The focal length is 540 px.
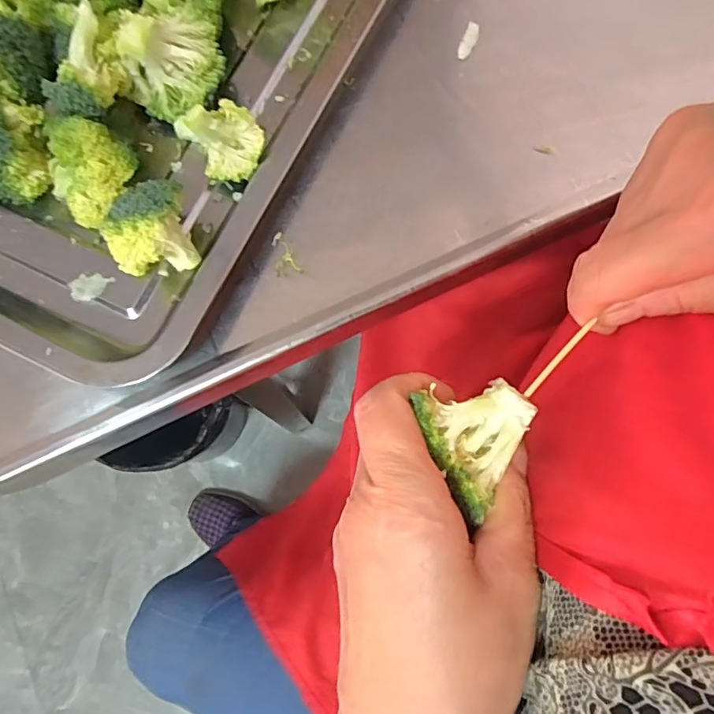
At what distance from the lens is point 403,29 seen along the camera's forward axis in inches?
11.07

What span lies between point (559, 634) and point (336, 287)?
0.164 meters

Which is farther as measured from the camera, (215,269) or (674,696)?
(215,269)

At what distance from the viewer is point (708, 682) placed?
0.119 m

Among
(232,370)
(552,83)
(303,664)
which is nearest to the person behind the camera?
(232,370)

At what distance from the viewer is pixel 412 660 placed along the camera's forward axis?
155 millimetres

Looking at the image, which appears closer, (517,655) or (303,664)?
(517,655)

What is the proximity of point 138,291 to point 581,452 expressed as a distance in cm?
20.2

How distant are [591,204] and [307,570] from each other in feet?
1.160

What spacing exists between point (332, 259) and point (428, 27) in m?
0.137

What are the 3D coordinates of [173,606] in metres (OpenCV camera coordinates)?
(-0.159, 0.217, 0.468)

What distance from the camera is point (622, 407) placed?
184mm

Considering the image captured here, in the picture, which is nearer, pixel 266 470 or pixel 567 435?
pixel 567 435

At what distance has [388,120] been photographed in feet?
0.891

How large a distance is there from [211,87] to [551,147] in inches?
6.57

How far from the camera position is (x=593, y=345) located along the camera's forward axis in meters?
0.216

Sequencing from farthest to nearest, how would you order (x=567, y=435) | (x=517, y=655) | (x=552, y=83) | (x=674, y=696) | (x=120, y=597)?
(x=120, y=597) > (x=552, y=83) > (x=567, y=435) > (x=517, y=655) > (x=674, y=696)

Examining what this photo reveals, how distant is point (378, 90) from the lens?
275 millimetres

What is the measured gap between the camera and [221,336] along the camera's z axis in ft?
0.820

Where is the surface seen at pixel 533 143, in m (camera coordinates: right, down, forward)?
(0.086, -0.105, 0.264)

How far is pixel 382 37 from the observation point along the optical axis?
282 mm

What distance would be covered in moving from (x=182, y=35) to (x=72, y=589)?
0.955 m

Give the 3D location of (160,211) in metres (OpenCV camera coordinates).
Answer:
(-0.081, -0.060, 0.223)
